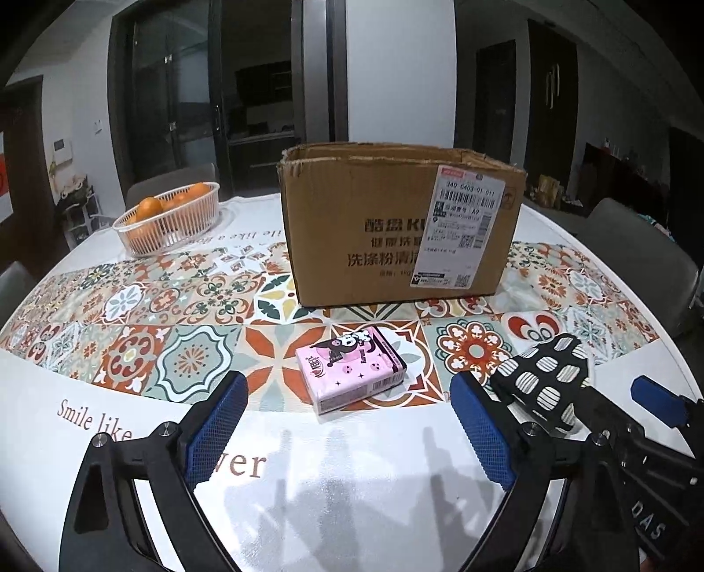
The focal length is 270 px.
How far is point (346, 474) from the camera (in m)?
0.149
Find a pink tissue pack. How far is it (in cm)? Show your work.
Pixel: (352, 374)
Endpoints: (306, 383), (396, 352)
Span in pixels = sqrt((396 - 306)**2 + (383 - 352)**2) = 95 px
Physical span ~ 6.9 cm
Depth = focal length * physical span / span in pixels = 270 * 6.9 / 95 = 19.6 cm
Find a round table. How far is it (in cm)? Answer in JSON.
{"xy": [352, 506], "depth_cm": 13.1}
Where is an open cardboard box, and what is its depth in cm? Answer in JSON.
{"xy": [396, 229], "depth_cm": 22.9}
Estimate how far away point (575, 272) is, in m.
0.339
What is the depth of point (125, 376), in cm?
19.9
